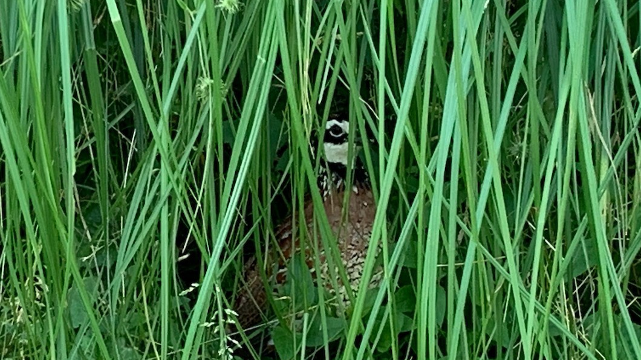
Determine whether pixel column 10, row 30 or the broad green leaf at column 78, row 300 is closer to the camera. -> Pixel column 10, row 30 sits closer.
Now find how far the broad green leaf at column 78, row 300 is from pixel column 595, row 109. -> My estimate is 39.2 centimeters.
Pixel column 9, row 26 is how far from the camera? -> Maybe 89.2 centimeters.
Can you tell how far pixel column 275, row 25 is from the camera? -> Around 86.0 centimeters.
